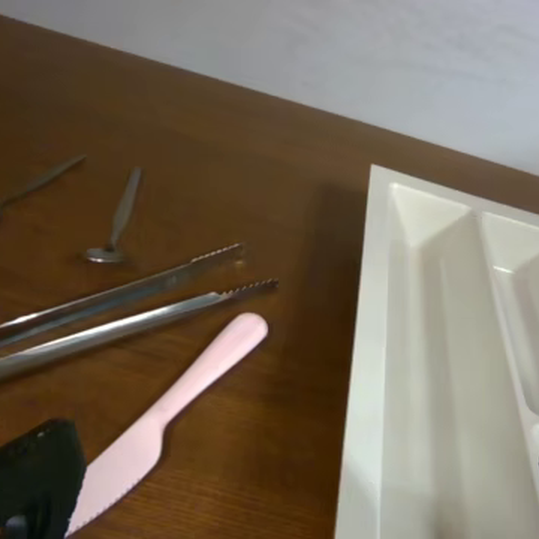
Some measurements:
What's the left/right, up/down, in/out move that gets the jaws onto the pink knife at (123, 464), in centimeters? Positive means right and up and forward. (-8.8, -10.7, 9.0)
